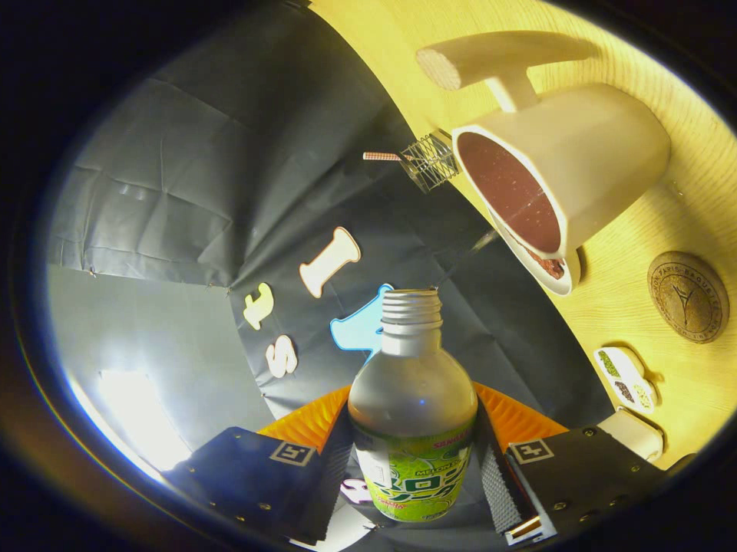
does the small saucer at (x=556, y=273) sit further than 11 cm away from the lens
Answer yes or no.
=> yes
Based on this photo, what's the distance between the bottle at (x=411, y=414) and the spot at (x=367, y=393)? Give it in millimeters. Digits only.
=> 22
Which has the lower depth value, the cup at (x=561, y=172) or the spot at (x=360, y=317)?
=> cup at (x=561, y=172)
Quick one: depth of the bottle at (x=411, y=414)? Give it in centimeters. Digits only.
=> 8.5
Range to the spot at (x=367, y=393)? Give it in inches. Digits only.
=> 3.9
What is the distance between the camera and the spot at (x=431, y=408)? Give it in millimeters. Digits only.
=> 86
